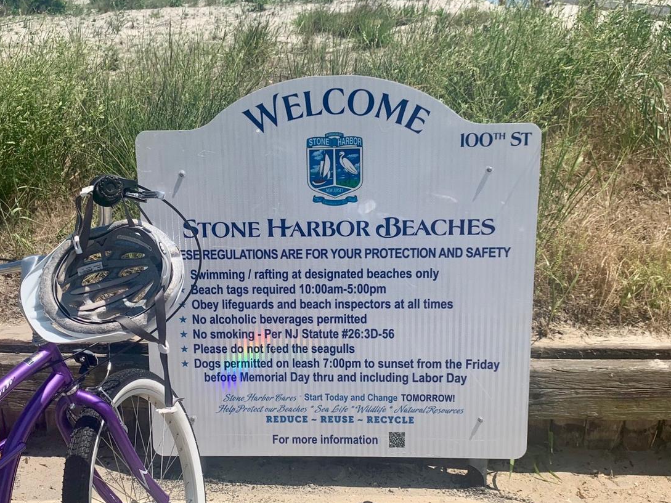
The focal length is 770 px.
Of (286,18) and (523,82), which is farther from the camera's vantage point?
(286,18)

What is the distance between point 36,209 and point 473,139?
295 centimetres

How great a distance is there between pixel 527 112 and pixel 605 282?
140cm

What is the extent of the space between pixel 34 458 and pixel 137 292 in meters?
1.95

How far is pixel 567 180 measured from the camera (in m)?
4.30

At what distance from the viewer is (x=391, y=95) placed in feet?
9.82

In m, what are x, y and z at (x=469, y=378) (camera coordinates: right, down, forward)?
(0.55, 0.52, 3.19)

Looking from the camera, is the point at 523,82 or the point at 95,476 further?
the point at 523,82

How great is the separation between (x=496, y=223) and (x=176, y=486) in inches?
66.6

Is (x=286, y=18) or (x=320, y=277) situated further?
(x=286, y=18)

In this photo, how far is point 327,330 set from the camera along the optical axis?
10.4 ft

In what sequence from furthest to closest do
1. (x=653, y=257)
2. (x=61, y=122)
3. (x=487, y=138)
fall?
(x=61, y=122)
(x=653, y=257)
(x=487, y=138)

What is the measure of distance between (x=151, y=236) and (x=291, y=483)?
1.72m

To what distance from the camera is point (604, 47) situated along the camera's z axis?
5439 mm

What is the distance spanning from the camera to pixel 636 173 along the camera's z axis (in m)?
4.86

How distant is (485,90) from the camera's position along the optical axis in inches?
196

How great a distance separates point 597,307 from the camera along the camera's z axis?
3666 mm

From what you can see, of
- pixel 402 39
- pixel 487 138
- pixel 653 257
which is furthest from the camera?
pixel 402 39

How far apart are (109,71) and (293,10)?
702cm

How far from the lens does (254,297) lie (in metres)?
3.16

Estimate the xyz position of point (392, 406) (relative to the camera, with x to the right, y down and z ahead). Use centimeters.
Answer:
(24, 65, 323)

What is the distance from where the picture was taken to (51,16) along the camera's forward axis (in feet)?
39.9

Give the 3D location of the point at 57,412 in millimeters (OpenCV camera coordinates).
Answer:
(-803, 466, 2195)
